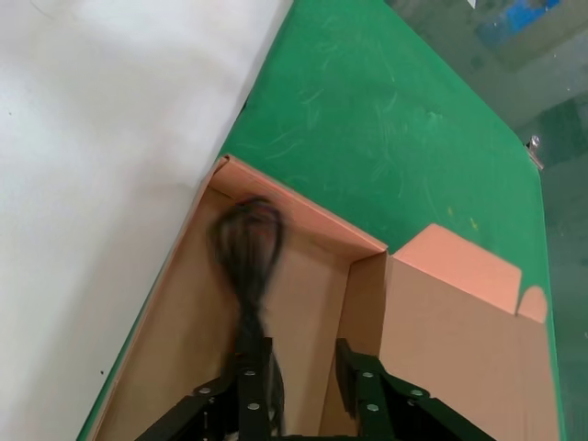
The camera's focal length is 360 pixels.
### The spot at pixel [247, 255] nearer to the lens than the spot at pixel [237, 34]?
yes

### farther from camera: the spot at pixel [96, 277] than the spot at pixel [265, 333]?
no

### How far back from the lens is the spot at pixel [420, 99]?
around 53cm

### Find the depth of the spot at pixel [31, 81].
around 27cm

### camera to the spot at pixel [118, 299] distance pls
around 26cm

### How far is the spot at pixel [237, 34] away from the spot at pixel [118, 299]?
around 31cm

